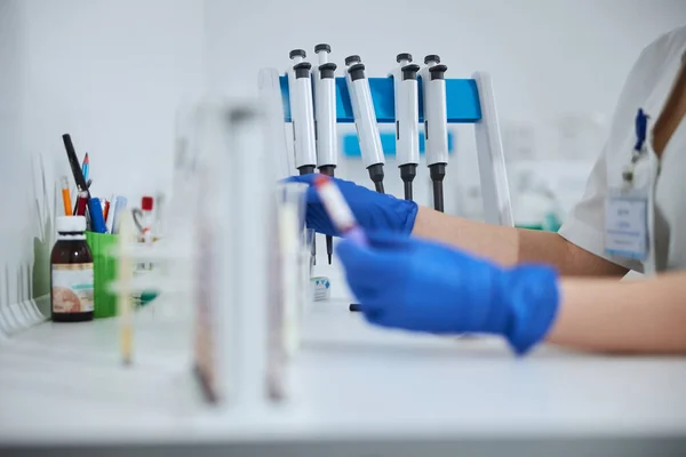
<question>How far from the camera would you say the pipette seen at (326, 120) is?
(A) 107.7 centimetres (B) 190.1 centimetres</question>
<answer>(A) 107.7 centimetres</answer>
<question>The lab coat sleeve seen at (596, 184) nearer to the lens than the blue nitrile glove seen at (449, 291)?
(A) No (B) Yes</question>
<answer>(A) No</answer>
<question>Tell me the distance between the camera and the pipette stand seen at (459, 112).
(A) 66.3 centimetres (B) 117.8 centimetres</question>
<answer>(B) 117.8 centimetres</answer>
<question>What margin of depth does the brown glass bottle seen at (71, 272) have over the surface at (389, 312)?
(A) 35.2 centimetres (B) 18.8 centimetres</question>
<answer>(B) 18.8 centimetres</answer>
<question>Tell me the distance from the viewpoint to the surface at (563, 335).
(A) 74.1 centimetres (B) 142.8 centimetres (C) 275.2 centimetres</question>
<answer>(A) 74.1 centimetres</answer>
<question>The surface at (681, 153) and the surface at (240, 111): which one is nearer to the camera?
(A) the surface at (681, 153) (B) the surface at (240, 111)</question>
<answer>(B) the surface at (240, 111)</answer>
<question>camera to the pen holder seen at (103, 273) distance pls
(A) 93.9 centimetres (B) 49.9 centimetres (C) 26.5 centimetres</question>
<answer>(A) 93.9 centimetres</answer>
